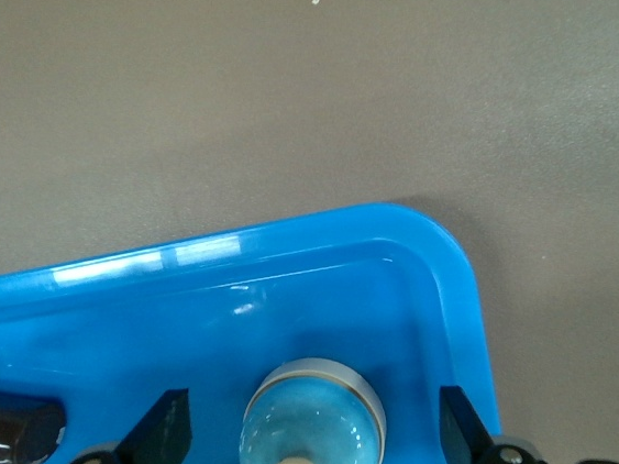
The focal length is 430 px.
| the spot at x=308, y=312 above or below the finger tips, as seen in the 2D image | above |
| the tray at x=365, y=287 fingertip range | 5.0 cm |
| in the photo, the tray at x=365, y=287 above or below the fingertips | above |
